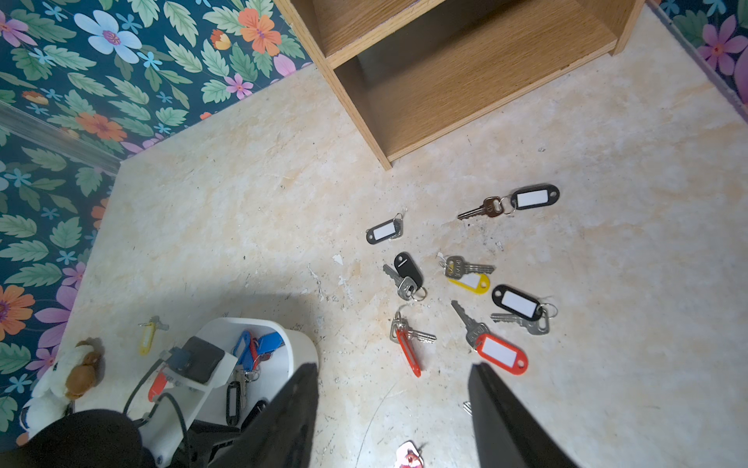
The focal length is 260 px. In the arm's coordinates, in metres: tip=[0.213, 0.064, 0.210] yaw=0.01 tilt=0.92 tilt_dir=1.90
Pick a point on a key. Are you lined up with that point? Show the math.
Key: at (458, 267)
Where the gripper would land, going straight down: (460, 357)
Offset right in the image ≈ 0.006 m
Offset up in the image ≈ 0.089 m
Image right, in the arm's axes = (cos(yaw), sin(yaw)) = (cos(0.01), sin(0.01)) = (1.000, 0.010)
Image up, in the arm's axes = (-sin(yaw), cos(yaw)) = (-0.010, 1.000)
Move = offset right × image right + offset up × image up = 0.006 × (1.000, 0.010) + 0.089 × (-0.010, 1.000) = (0.005, 0.089) m
Target = tip + move = (0.213, 0.064) + (0.005, 0.089) = (0.218, 0.153) m
Length of the move = √(0.005² + 0.089²) = 0.089 m
Lined up (within 0.02 m)? 0.089 ≥ 0.02, so no
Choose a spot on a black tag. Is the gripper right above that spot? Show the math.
Black tag: at (406, 267)
Where the gripper would land, going straight down: (460, 357)
Offset right in the image ≈ -0.054 m
Offset up in the image ≈ 0.094 m
Image right, in the arm's axes = (cos(yaw), sin(yaw)) = (cos(0.01), sin(0.01)) = (1.000, 0.010)
Image up, in the arm's axes = (-sin(yaw), cos(yaw)) = (-0.010, 1.000)
Move = offset right × image right + offset up × image up = -0.054 × (1.000, 0.010) + 0.094 × (-0.010, 1.000) = (-0.055, 0.093) m
Target = tip + move = (0.213, 0.064) + (-0.055, 0.093) = (0.158, 0.157) m
Length of the move = √((-0.055)² + 0.093²) = 0.108 m
Lined up (within 0.02 m)? 0.108 ≥ 0.02, so no
